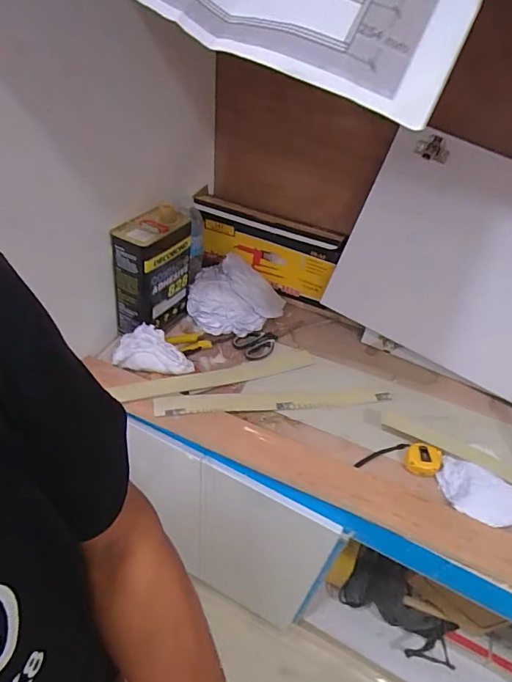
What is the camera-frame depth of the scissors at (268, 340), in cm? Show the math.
Opposite edges: (235, 349), (334, 320)
Real span across the line of sight ≈ 24.6 cm
Apparent span = sqrt((334 - 235)^2 + (349 - 320)^2) = 103 px
Focal length ≈ 440 px
Depth = focal length * real span / apparent span = 440 * 24.6 / 103 = 105.1 cm
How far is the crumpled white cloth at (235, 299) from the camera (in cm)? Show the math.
Opposite edges: (201, 270), (261, 330)
Real span across the line of sight ≈ 20.4 cm
Apparent span = sqrt((261 - 201)^2 + (330 - 270)^2) = 85 px
Depth = focal length * real span / apparent span = 440 * 20.4 / 85 = 105.6 cm
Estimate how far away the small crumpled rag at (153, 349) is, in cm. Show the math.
Opposite edges: (112, 357), (194, 367)
Real span across the line of sight ≈ 17.6 cm
Apparent span = sqrt((194 - 112)^2 + (367 - 357)^2) = 83 px
Depth = focal length * real span / apparent span = 440 * 17.6 / 83 = 93.3 cm
